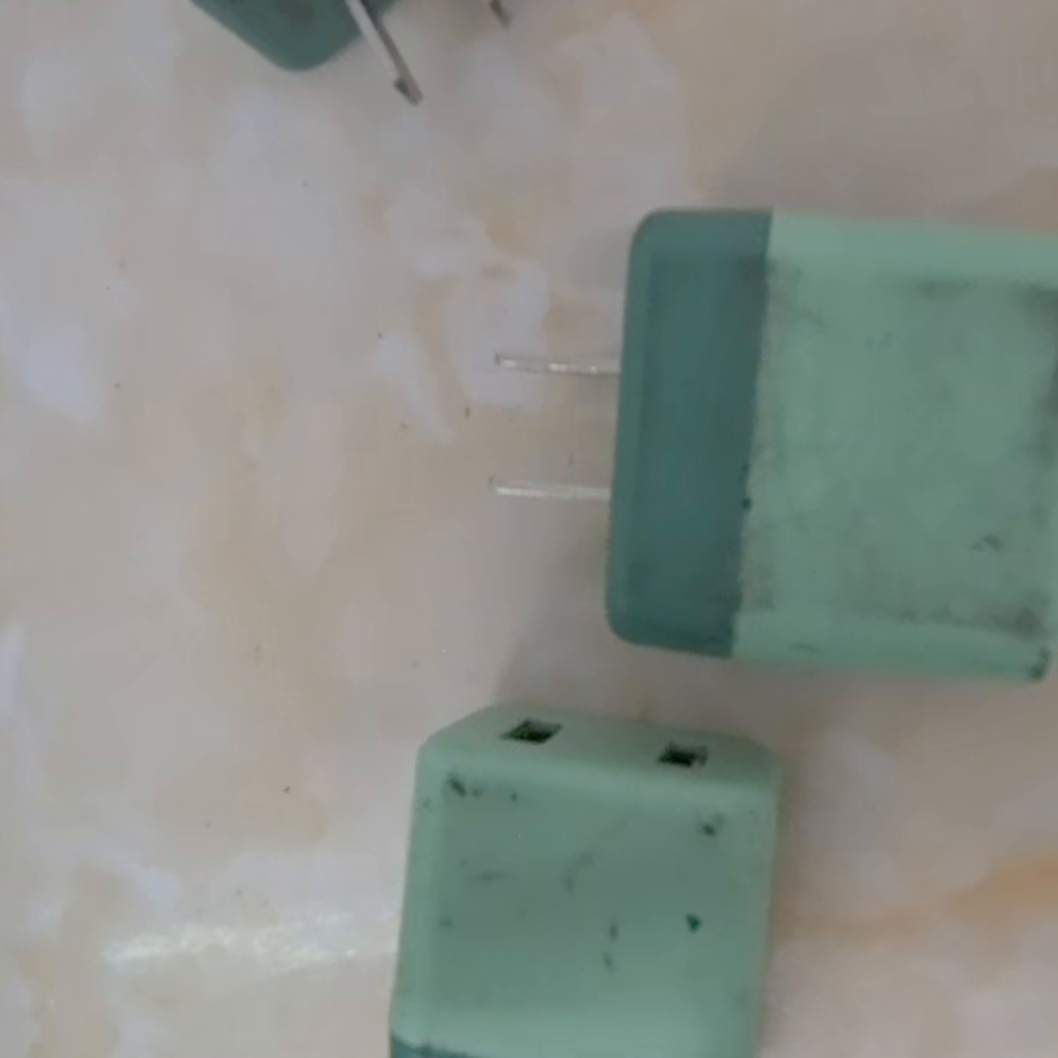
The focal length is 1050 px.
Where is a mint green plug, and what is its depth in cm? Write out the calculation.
Position in the image: (598, 835)
Endpoints: (399, 937), (760, 977)
Span in the image = √((760 - 399)² + (977 - 937)²) = 363 px
True span ≈ 4.0 cm
Distance = focal length · true span / span in the image = 1050 · 4.0 / 363 = 11.6 cm
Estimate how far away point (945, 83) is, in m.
0.119
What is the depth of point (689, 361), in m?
0.100
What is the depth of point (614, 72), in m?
0.125
